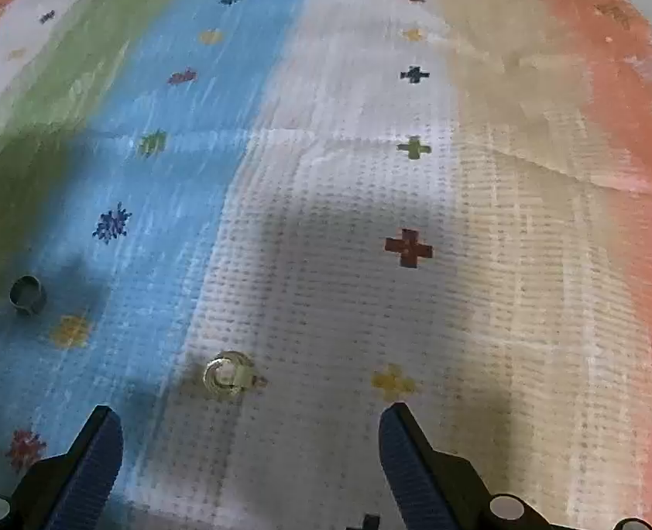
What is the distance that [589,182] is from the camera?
0.218m

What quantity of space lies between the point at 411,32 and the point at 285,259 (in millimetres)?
195

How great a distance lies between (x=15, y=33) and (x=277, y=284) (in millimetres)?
391

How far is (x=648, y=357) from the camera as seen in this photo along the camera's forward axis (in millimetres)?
172

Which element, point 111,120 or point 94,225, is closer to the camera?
point 94,225

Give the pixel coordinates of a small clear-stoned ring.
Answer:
[229, 376]

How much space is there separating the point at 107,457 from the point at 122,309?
111 mm

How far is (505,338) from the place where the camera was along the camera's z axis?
7.06 inches

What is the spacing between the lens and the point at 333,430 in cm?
16.4

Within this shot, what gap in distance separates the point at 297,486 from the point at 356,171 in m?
0.142

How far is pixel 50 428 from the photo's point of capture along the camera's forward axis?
165 millimetres

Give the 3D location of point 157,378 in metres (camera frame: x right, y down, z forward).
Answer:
(-0.066, 0.045, 0.177)

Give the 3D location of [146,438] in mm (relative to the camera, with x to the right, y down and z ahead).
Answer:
(-68, 66, 165)

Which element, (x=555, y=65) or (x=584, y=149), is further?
(x=555, y=65)

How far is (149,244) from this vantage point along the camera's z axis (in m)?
0.210

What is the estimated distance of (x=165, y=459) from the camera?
0.160 meters

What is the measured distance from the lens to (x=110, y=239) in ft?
0.704

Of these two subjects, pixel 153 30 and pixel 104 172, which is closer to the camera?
pixel 104 172
